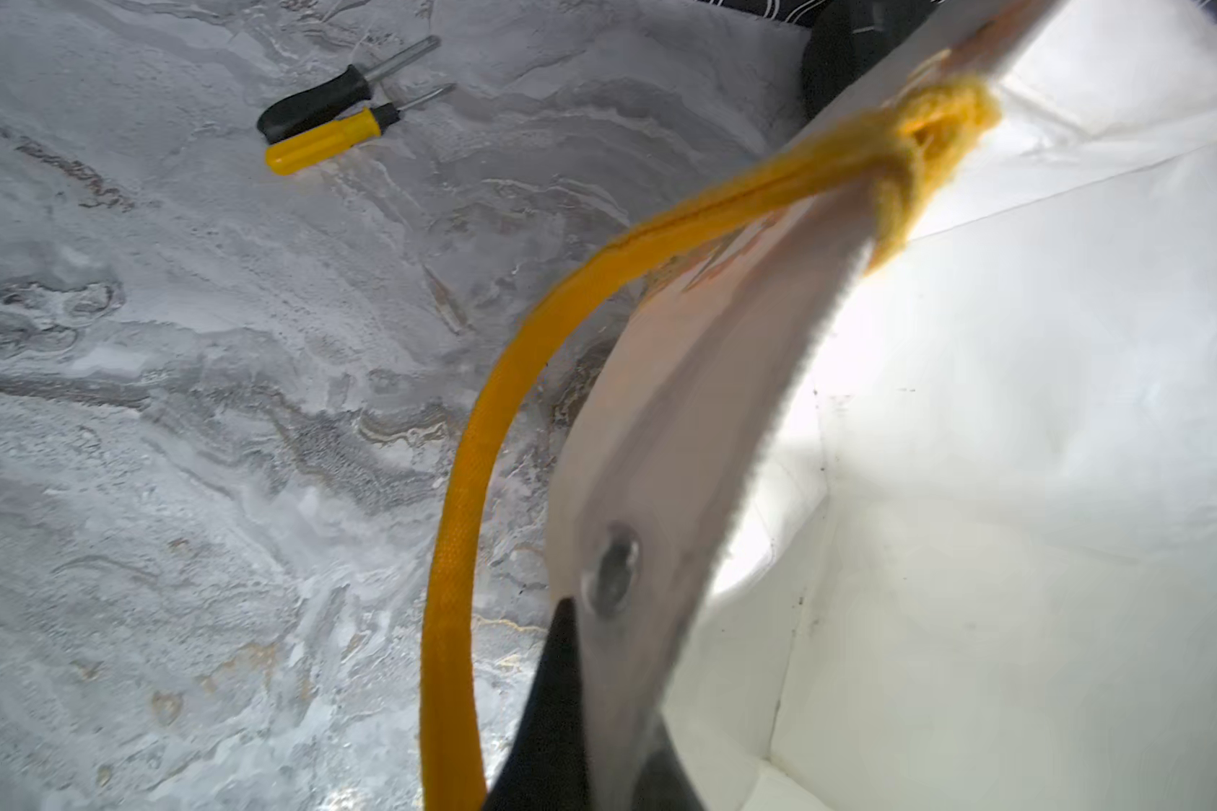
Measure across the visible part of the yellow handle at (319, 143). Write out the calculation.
Actual size ~ 7.4 cm
Edges: (267, 164), (376, 121)
Size in pixels = sqrt((376 - 267)**2 + (164 - 121)**2) = 117 px
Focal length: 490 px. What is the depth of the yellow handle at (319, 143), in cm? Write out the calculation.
Distance = focal length * actual size / size in pixels = 490 * 7.4 / 117 = 31.0 cm
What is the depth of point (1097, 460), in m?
0.215
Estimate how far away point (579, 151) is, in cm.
38.0
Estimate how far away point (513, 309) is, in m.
0.339
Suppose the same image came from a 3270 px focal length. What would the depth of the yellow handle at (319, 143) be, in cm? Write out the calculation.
Distance = focal length * actual size / size in pixels = 3270 * 7.4 / 117 = 206.8 cm
